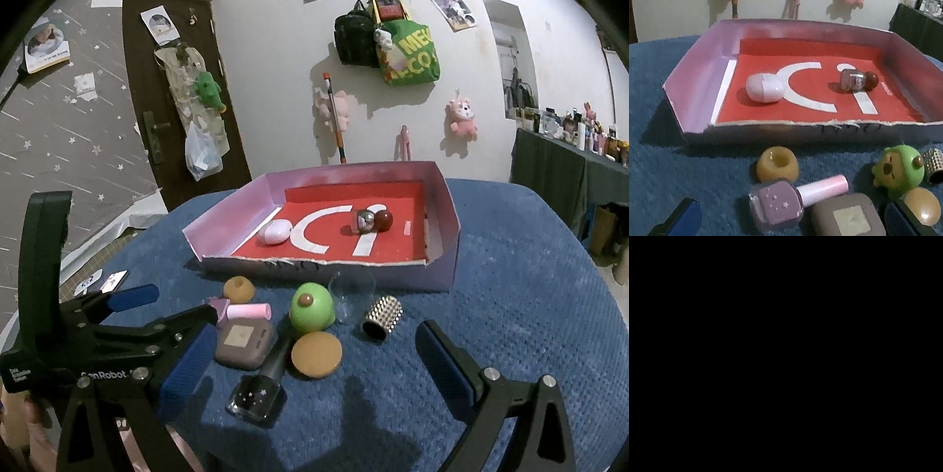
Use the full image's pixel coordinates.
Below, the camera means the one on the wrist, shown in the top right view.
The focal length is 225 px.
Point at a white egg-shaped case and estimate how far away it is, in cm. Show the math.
Pixel: (765, 88)
Edges: (745, 88), (785, 88)
Size in pixels = 785 - 745 = 40 px
Physical size: about 4.4 cm
Depth = focal length * physical size / size in pixels = 225 * 4.4 / 40 = 24.8 cm
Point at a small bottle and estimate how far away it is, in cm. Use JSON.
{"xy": [853, 80], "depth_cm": 27.3}
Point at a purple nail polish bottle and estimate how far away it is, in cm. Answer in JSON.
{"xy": [778, 205], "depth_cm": 14.1}
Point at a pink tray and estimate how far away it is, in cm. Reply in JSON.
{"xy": [692, 76], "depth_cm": 20.9}
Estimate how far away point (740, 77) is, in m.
0.285
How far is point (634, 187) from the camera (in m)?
0.153
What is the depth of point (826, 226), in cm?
13.4
